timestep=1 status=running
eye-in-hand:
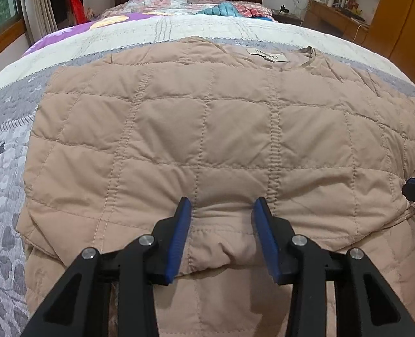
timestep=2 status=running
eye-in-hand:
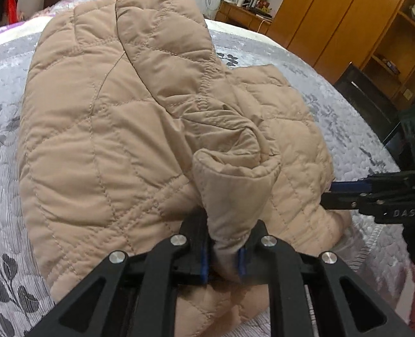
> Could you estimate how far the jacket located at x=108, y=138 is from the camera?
About 0.106 m
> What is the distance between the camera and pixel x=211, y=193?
About 0.080 m
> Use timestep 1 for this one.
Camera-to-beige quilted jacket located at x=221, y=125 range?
About 0.134 m
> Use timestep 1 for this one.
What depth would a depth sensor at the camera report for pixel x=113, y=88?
About 0.154 m
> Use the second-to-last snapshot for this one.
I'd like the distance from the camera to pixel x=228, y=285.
About 0.097 m
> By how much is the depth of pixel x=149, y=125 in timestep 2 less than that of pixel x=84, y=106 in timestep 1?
0.027 m
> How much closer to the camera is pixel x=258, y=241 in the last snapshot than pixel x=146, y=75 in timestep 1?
0.084 m
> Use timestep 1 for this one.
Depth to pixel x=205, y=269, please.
About 0.103 m
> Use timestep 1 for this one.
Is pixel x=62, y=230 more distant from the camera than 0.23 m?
Nope
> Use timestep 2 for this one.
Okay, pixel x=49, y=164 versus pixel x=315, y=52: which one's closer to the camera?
Pixel x=49, y=164
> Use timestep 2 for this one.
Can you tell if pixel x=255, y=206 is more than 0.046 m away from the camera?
Yep
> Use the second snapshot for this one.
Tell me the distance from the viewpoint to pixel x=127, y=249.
About 0.093 m
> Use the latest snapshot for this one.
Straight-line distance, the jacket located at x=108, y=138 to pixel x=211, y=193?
About 0.070 m
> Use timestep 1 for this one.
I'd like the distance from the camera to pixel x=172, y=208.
About 0.118 m
